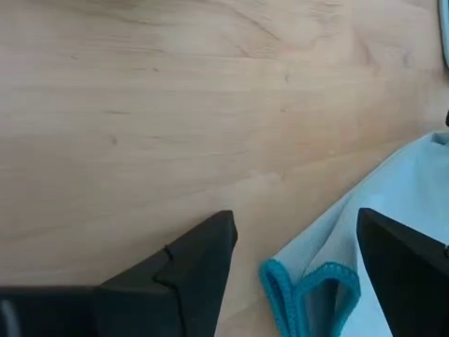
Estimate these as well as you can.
| tool tip to the light blue microfiber towel seen at x=314, y=279 | 20 millimetres |
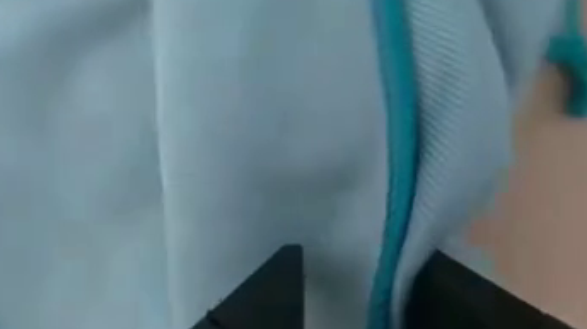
| tool tip to the light blue microfiber towel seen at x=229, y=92 | 47 millimetres |
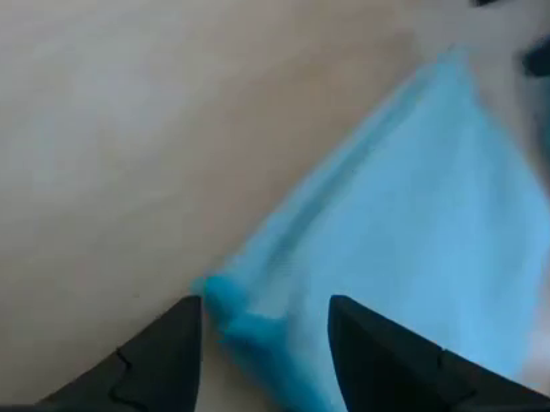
| tool tip to the light blue microfiber towel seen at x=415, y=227 | 95 millimetres |
